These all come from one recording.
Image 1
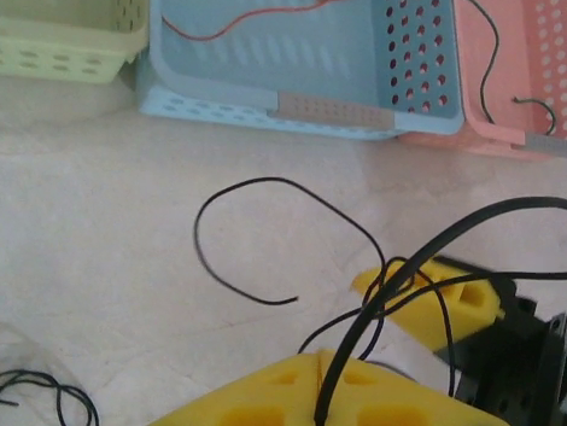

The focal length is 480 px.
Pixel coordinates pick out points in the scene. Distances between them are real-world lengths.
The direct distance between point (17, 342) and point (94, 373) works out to 4.3 cm.
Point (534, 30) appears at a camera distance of 47.8 cm.
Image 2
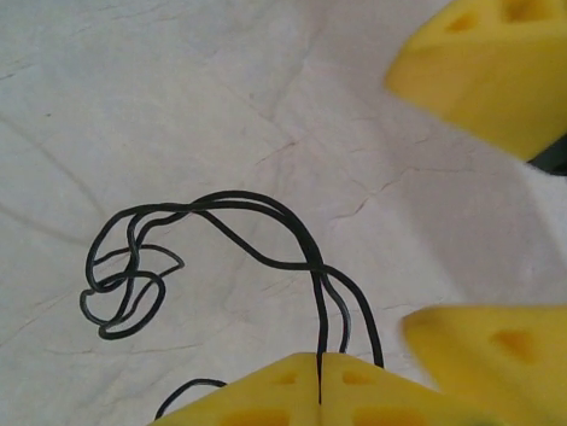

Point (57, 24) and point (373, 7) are 17.4 cm apart.
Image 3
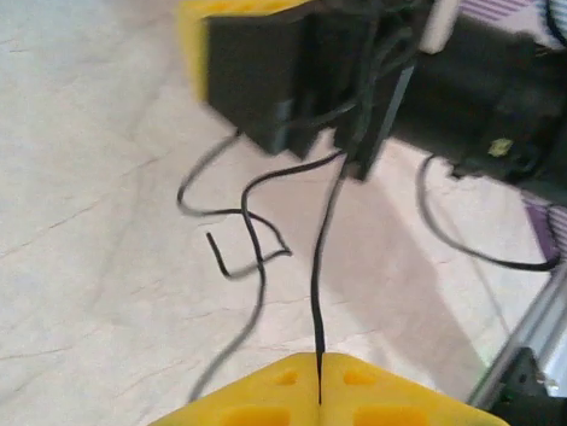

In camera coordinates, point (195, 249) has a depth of 27.5 cm.
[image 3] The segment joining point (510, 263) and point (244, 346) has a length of 36.9 cm.
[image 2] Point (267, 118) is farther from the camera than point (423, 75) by 13.3 cm.
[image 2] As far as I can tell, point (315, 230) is 24.5 cm from the camera.
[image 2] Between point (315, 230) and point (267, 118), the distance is 6.1 cm.
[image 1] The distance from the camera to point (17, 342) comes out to 25.8 cm.
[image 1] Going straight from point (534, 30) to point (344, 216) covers 31.7 cm.
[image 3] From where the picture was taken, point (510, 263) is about 52.1 cm away.
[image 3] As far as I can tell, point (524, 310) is 53.1 cm from the camera.
